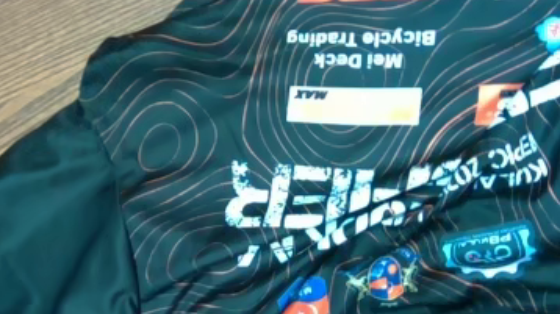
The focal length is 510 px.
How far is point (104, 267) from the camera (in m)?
0.365
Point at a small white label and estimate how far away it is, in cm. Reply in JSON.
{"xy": [321, 105], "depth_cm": 35.1}
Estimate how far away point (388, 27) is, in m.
0.334
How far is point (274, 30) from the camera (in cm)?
35.6
